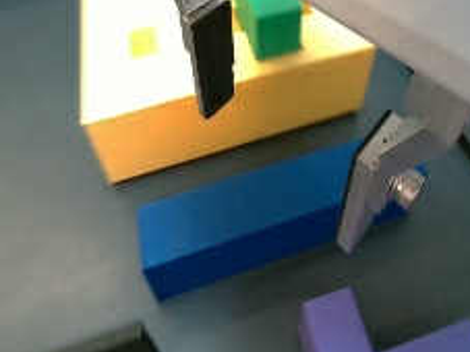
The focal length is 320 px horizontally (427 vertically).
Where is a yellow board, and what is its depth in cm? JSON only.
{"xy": [139, 104], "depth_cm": 23.3}
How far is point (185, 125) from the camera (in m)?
0.253
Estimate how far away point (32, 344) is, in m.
0.213
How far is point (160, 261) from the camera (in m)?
0.197
